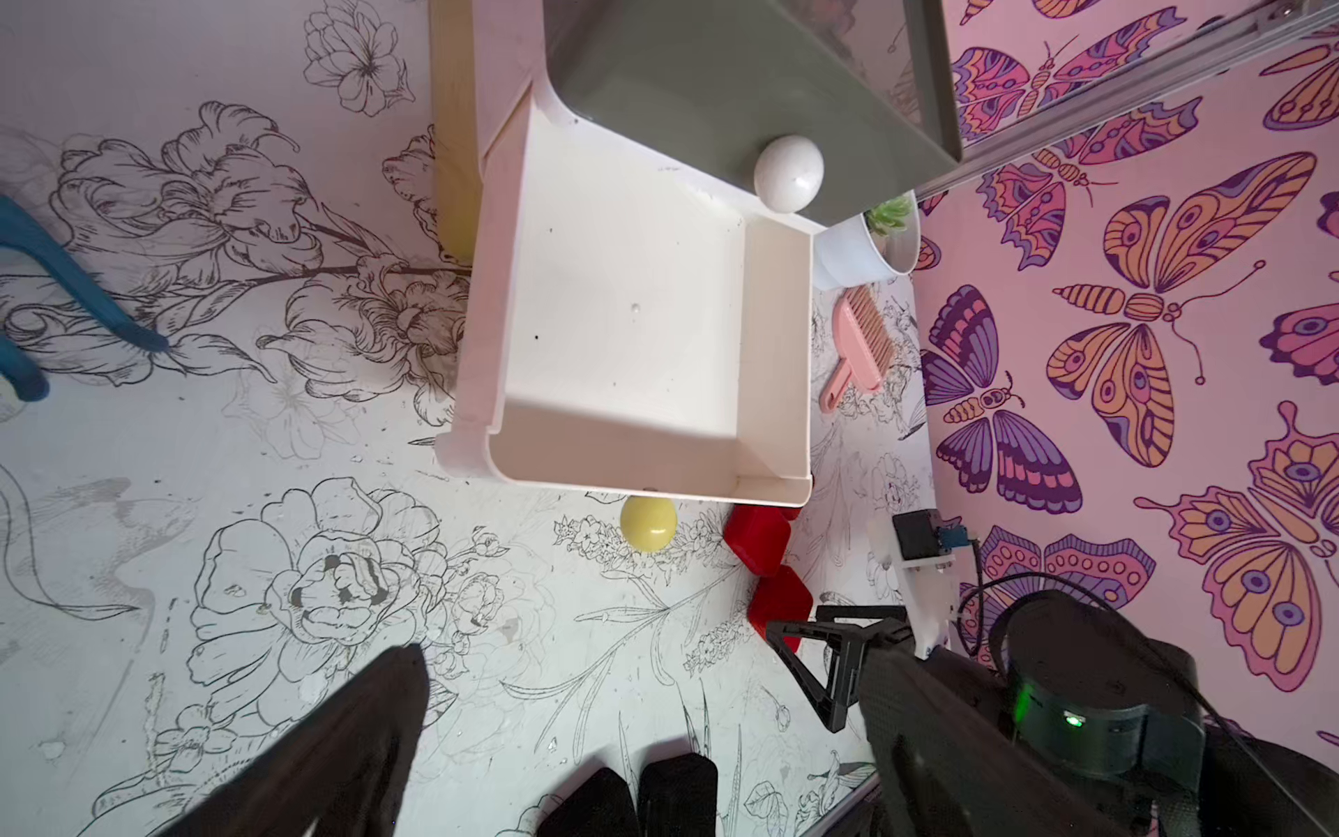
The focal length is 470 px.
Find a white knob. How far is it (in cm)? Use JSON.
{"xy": [788, 172], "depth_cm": 18.9}
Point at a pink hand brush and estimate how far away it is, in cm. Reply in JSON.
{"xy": [862, 341], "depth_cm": 57.9}
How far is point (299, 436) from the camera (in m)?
0.233
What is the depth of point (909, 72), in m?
0.222
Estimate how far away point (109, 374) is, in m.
0.196
